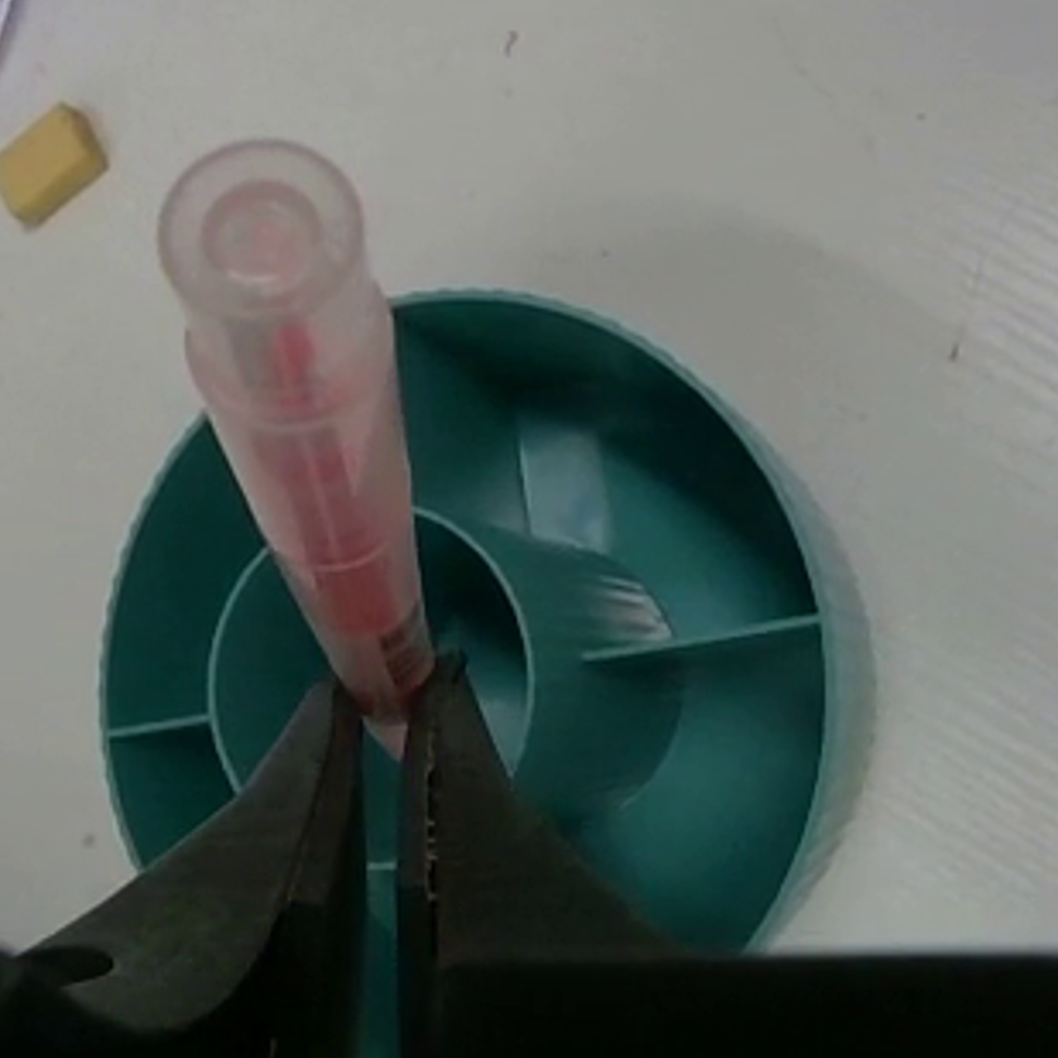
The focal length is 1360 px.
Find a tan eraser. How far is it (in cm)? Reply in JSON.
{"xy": [53, 155], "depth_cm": 41.2}
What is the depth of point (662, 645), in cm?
23.4
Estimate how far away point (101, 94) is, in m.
0.42
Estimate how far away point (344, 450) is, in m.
0.10
